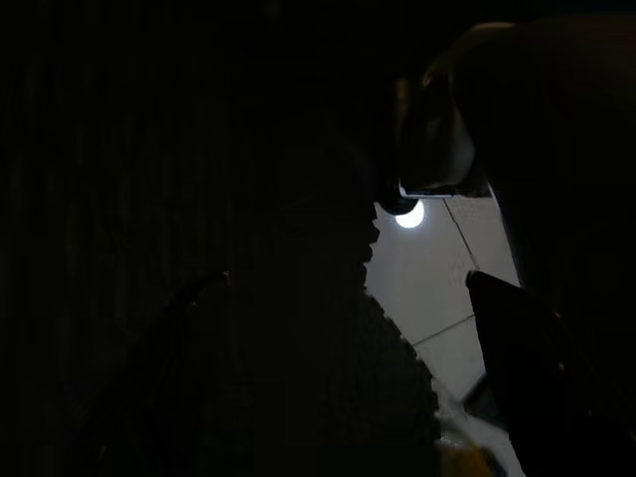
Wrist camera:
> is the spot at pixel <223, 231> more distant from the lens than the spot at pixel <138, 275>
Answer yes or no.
Yes
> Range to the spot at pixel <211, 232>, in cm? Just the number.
19.8
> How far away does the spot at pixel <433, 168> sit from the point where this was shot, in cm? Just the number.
29.0
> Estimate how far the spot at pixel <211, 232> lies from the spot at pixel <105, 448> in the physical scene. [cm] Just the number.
14.3
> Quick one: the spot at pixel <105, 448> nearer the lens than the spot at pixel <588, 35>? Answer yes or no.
Yes
